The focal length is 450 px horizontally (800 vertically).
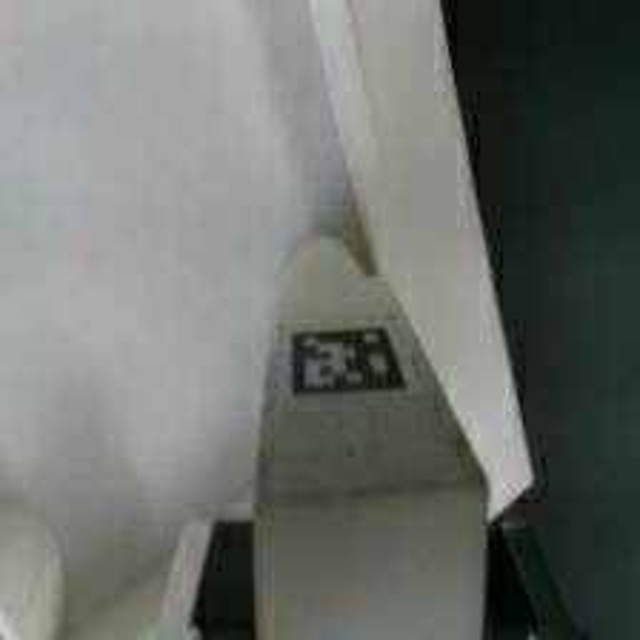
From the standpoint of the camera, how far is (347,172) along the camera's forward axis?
142 millimetres

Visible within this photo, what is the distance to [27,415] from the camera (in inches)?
5.72

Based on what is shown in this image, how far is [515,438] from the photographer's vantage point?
132mm

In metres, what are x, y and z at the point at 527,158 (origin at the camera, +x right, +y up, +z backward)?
(0.067, 0.029, -0.149)

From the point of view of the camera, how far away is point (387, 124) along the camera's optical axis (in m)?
0.115

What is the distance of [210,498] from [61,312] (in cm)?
5.7

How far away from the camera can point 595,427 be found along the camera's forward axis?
168mm

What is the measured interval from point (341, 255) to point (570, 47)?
3.25 inches

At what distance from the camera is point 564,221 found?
0.504ft

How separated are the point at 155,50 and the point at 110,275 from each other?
0.041 metres

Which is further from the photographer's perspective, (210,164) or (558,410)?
(558,410)

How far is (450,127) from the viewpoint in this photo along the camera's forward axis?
116 mm

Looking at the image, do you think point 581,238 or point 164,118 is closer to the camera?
point 164,118

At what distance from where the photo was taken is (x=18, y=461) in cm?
14.7

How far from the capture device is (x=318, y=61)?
0.136 metres

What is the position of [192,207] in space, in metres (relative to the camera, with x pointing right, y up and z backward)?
(-0.041, 0.019, -0.140)

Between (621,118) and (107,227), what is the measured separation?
16.7 cm

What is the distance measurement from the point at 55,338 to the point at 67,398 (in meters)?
0.012

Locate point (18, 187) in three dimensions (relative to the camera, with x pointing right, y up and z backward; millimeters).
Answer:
(-91, 21, -134)

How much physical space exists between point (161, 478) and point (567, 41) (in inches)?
6.10
